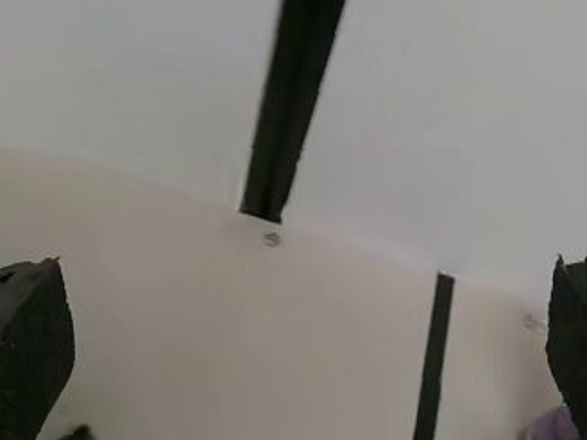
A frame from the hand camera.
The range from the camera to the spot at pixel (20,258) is 60.6 centimetres.
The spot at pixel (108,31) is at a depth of 52.9 centimetres.
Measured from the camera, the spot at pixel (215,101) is 56.2 centimetres away.
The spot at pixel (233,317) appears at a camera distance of 60.8 centimetres.
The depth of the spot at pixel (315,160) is 58.4 centimetres.
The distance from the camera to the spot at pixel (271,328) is 60.8 centimetres.
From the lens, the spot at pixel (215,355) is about 58.6 centimetres away.
